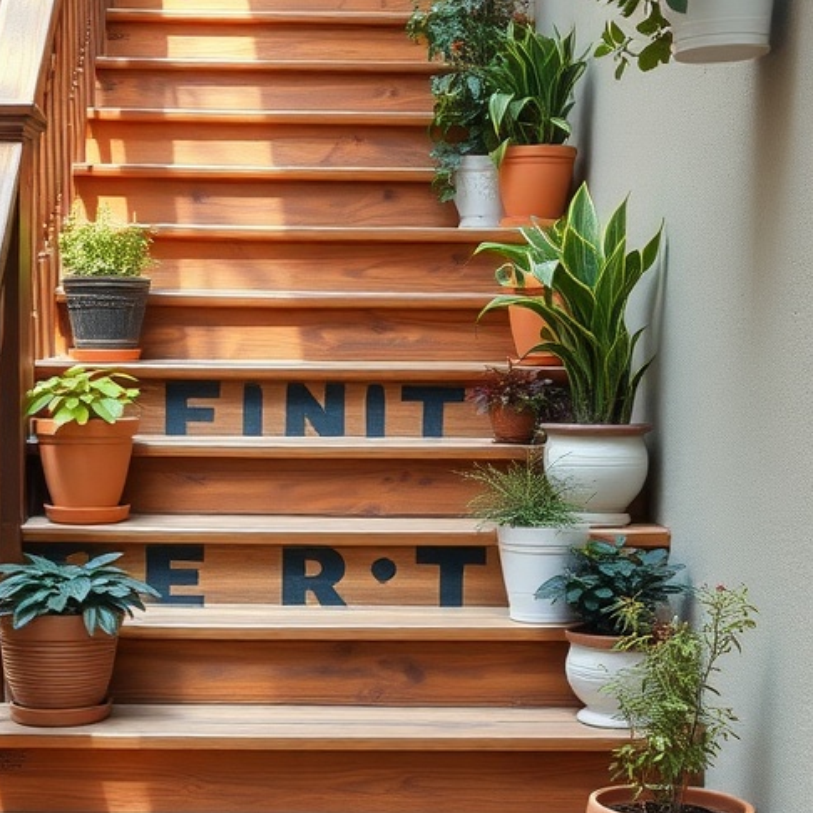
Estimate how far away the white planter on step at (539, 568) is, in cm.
296.3
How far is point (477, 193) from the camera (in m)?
4.04
